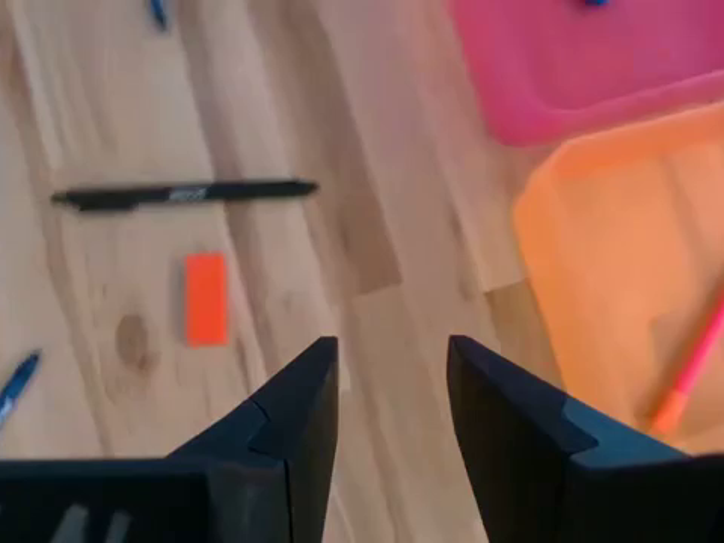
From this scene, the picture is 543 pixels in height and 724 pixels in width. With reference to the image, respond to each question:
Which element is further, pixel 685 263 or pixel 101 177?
pixel 685 263

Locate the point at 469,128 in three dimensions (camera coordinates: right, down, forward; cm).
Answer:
(6.7, -8.8, 30.4)

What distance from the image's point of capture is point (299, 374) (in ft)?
0.273

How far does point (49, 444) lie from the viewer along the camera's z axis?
0.840 ft

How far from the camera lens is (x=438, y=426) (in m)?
0.278

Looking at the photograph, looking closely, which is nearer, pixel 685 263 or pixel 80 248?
pixel 80 248

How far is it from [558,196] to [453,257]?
0.256 ft

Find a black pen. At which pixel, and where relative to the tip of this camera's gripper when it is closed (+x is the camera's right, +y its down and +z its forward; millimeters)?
(187, 192), offset (-108, -64, 168)

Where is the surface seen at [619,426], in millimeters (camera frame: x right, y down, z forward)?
(35, 21, 67)

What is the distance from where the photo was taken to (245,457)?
0.188 feet

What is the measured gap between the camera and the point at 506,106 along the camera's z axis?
308 mm

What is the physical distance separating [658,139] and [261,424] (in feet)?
1.089

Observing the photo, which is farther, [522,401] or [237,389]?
[237,389]

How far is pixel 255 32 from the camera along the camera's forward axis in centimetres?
29.8

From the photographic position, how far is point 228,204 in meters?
0.282

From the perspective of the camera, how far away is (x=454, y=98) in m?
0.306

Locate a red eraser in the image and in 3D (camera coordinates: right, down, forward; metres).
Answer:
[207, 296], at (-0.087, 0.014, 0.274)

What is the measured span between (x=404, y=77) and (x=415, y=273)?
12.3 cm

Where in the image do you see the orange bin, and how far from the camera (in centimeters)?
[617,258], 30.2 centimeters
